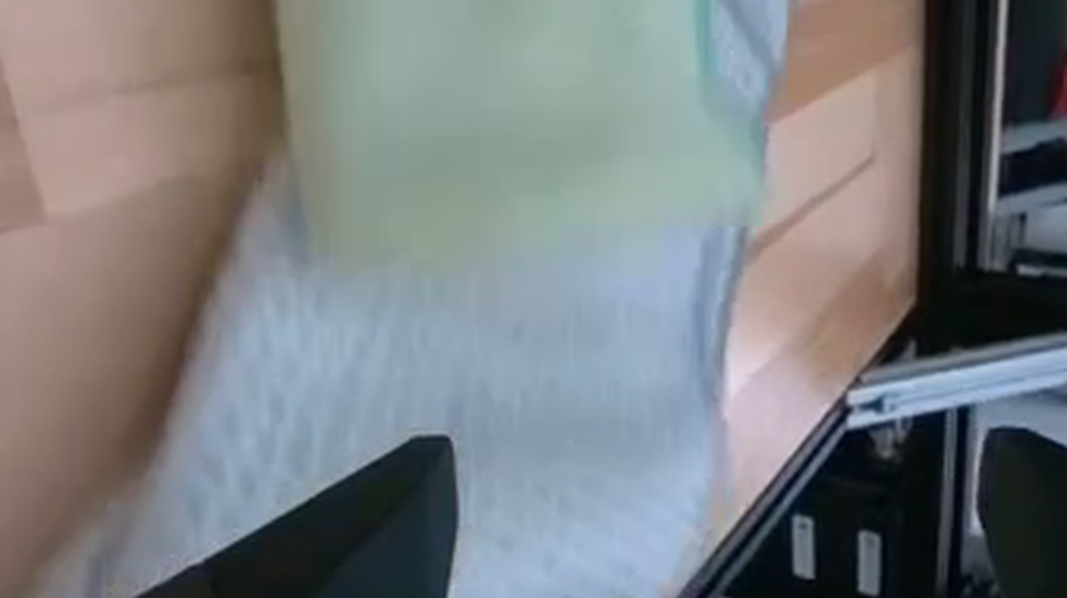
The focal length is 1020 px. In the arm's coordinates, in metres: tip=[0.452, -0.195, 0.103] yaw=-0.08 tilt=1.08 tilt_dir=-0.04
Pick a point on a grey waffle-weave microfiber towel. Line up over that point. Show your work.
Grey waffle-weave microfiber towel: pixel (542, 357)
Where the gripper would land: (112, 333)
Gap right in the image: about 0.104 m
Gap up in the image: about -0.038 m
Image right, in the arm's axes = (cos(yaw), sin(yaw)) = (cos(-0.08), sin(-0.08)) = (0.997, -0.080)
Image up, in the arm's axes = (-sin(yaw), cos(yaw)) = (0.080, 0.997)
Move = gap right * image right + gap up * image up = 0.104 * (0.997, -0.080) + (-0.038) * (0.080, 0.997) = (0.101, -0.046) m
Goal = tip + move = (0.452, -0.195) + (0.101, -0.046) = (0.553, -0.241) m
Distance to move = sqrt(0.101^2 + (-0.046)^2) = 0.111 m
Lined up already (within 0.02 m)? 0.111 >= 0.02, so no
